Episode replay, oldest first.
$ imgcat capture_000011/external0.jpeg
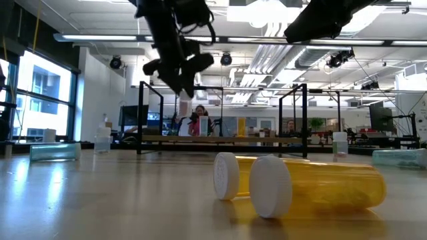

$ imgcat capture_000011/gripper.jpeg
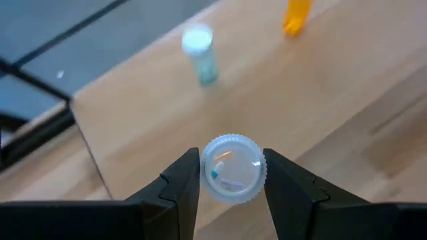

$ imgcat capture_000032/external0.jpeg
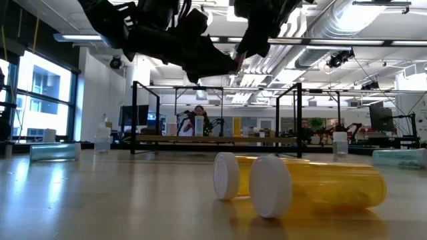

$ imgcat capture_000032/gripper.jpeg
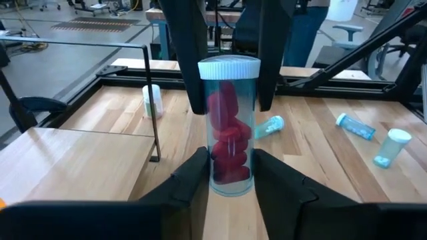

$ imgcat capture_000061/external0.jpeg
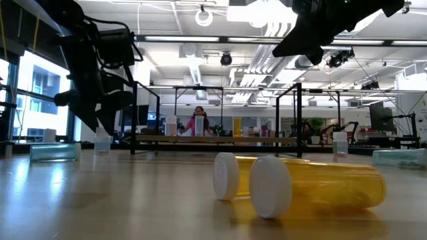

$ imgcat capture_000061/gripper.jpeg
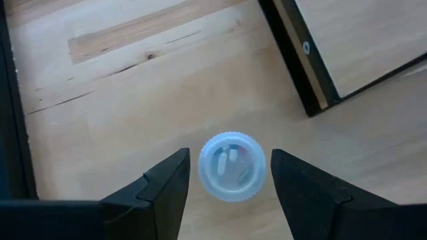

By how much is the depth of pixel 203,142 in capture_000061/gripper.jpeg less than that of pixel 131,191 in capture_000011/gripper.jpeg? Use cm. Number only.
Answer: 5.7
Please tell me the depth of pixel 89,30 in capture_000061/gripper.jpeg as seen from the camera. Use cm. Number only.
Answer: 17.3
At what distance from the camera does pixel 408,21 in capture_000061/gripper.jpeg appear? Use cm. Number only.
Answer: 10.7
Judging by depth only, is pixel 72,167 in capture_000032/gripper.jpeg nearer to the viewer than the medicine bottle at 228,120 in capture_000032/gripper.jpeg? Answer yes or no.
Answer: no
